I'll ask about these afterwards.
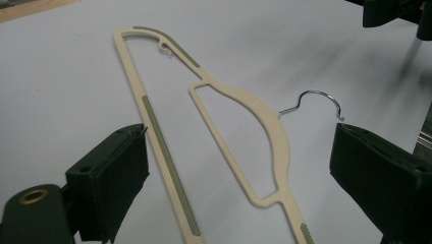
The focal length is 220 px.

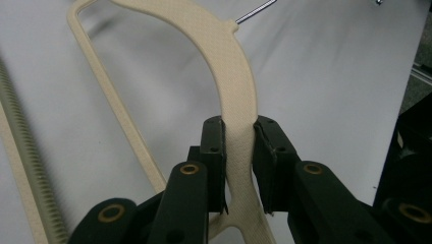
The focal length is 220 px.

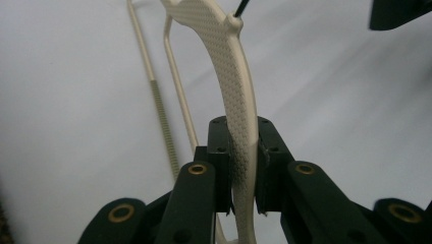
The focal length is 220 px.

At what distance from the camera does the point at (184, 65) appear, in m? Approx. 0.227 metres
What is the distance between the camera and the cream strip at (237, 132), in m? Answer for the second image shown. Approx. 0.088 metres
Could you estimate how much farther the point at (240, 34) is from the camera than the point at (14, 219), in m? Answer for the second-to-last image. Approx. 0.056 metres
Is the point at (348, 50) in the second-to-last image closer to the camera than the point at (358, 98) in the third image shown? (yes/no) Yes
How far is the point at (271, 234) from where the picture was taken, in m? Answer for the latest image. Approx. 0.159 metres
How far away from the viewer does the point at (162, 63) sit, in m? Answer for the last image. Approx. 0.228 metres
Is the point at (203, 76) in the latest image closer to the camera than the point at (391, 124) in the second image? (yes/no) No
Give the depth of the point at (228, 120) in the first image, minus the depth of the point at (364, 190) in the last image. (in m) 0.057 metres
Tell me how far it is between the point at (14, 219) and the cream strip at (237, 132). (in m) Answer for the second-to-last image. Approx. 0.112 metres
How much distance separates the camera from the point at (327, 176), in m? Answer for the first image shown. Approx. 0.197 metres
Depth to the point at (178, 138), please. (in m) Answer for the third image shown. Approx. 0.192 metres
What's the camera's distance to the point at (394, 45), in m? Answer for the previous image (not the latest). Approx. 0.172 metres
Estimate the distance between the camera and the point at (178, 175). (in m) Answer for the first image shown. Approx. 0.187 metres
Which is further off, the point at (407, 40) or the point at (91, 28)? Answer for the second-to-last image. The point at (407, 40)
